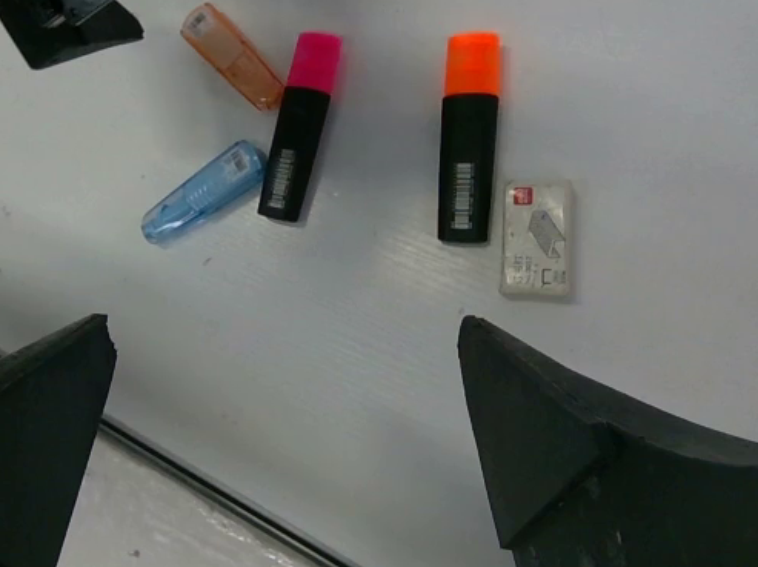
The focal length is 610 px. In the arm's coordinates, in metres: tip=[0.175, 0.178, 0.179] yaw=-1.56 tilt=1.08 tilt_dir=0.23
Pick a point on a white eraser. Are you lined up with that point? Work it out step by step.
White eraser: at (537, 238)
Going straight down, the gripper lands at: (420, 344)
Offset right in the picture ≈ 0.059 m
Offset up in the picture ≈ 0.046 m
Picture right, in the arm's axes = (cos(yaw), sin(yaw)) = (cos(-1.56), sin(-1.56)) = (0.011, -1.000)
Picture up, in the arm's axes = (-sin(yaw), cos(yaw)) = (1.000, 0.011)
Move = offset right × picture right + offset up × picture up = 0.059 × (0.011, -1.000) + 0.046 × (1.000, 0.011) = (0.047, -0.058) m
New position = tip + move = (0.175, 0.178) + (0.047, -0.058) = (0.222, 0.120) m
Length of the move = √(0.047² + (-0.058)²) = 0.075 m
Lined up (within 0.02 m)? 0.075 ≥ 0.02, so no
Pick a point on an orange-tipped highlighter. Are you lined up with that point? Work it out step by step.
Orange-tipped highlighter: at (469, 135)
Going straight down, the gripper lands at: (420, 344)
Offset right in the picture ≈ 0.030 m
Offset up in the picture ≈ 0.100 m
Picture right, in the arm's axes = (cos(yaw), sin(yaw)) = (cos(-1.56), sin(-1.56)) = (0.011, -1.000)
Picture up, in the arm's axes = (-sin(yaw), cos(yaw)) = (1.000, 0.011)
Move = offset right × picture right + offset up × picture up = 0.030 × (0.011, -1.000) + 0.100 × (1.000, 0.011) = (0.100, -0.029) m
New position = tip + move = (0.175, 0.178) + (0.100, -0.029) = (0.275, 0.149) m
Length of the move = √(0.100² + (-0.029)²) = 0.104 m
Lined up (within 0.02 m)? 0.104 ≥ 0.02, so no
